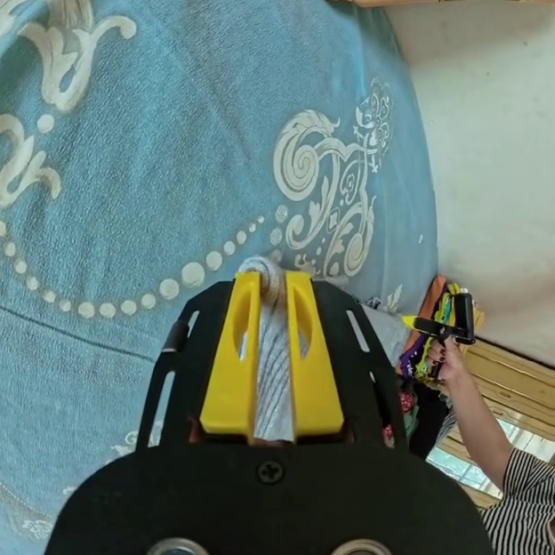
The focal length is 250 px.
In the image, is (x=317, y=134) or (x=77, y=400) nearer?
(x=77, y=400)

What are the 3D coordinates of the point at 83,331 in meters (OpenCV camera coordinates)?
(-0.152, 0.041, 0.157)

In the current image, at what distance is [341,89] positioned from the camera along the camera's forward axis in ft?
0.903

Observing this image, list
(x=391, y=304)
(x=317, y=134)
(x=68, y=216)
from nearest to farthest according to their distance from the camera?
1. (x=68, y=216)
2. (x=317, y=134)
3. (x=391, y=304)

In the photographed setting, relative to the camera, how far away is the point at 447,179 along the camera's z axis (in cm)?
62.8

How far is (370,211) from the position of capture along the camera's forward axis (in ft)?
1.368

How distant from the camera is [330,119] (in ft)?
0.921

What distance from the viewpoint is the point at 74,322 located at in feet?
0.493

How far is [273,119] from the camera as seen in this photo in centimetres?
22.5

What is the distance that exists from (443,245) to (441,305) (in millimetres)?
298

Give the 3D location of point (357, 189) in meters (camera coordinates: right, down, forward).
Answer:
(0.127, -0.138, 0.371)

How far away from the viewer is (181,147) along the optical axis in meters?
0.174

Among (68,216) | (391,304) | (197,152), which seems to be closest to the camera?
(68,216)

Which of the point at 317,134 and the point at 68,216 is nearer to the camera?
the point at 68,216

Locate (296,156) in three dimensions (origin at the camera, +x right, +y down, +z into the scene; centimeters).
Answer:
(2.2, -13.6, 26.1)

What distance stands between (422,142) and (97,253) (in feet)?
2.286

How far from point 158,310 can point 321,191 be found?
0.238 metres

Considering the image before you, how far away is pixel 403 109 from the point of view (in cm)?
41.0

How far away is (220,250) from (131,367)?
13.9 centimetres

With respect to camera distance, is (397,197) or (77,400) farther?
(397,197)

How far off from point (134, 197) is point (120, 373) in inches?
6.00

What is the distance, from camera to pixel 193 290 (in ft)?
0.729

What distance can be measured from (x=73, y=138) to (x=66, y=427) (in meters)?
0.243
